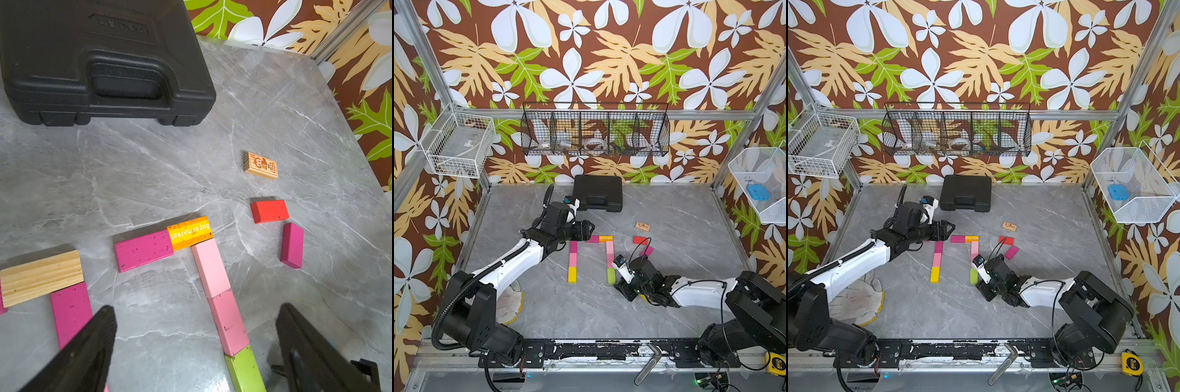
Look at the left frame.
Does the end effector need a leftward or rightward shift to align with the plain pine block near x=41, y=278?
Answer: Left.
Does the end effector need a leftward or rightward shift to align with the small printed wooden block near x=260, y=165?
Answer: Right.
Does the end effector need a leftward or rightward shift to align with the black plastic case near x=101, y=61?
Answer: Left.
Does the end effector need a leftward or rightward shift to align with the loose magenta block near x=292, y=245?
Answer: Right.
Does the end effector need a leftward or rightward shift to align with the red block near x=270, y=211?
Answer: Right.
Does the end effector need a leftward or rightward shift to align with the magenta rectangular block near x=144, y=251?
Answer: Left.
